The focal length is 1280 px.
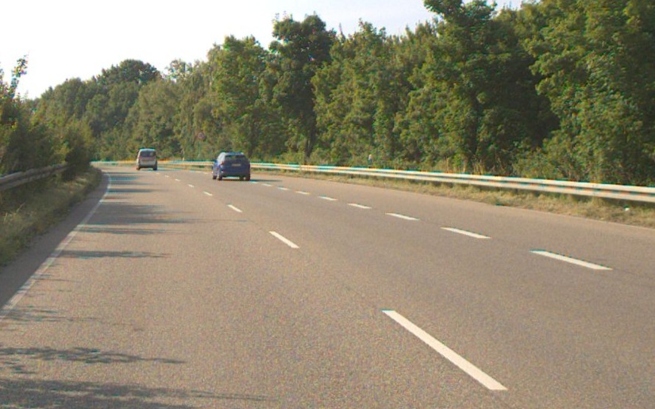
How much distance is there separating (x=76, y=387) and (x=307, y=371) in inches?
67.6

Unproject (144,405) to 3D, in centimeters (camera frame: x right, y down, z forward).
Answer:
(-113, 118, 786)

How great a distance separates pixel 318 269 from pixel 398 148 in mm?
48259

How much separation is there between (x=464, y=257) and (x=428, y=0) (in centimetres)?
3191

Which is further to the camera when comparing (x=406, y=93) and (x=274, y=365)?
(x=406, y=93)

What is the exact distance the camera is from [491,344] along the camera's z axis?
10.7 metres

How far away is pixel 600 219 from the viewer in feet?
98.3

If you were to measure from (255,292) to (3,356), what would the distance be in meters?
4.80

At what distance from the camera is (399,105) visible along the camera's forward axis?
6315cm

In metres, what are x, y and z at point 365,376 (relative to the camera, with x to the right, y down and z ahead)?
(0.26, 1.13, 9.02)

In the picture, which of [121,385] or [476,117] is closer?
[121,385]

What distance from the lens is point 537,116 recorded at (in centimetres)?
4823

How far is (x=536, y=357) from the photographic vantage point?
1001 cm

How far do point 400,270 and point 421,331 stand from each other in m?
5.78

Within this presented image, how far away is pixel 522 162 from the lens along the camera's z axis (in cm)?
5132

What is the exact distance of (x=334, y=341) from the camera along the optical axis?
34.8 feet

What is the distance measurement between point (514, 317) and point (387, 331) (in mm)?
1712

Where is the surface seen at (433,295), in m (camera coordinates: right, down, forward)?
(1.14, 0.93, 14.14)

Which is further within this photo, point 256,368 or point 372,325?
point 372,325

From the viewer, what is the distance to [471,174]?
5078 cm

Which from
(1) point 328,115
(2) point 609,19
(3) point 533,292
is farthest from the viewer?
(1) point 328,115

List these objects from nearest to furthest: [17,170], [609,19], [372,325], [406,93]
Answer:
[372,325] < [17,170] < [609,19] < [406,93]

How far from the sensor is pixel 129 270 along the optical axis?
53.9 feet
